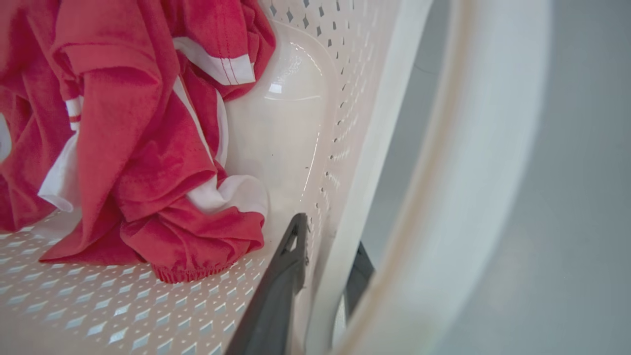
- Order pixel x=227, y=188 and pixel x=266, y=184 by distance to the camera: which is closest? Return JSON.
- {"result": "pixel x=227, y=188"}
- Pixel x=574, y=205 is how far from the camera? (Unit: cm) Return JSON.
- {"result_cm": 15.2}
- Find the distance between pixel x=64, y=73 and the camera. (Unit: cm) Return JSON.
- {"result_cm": 10.6}
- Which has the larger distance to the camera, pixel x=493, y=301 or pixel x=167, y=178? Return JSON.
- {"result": "pixel x=493, y=301"}
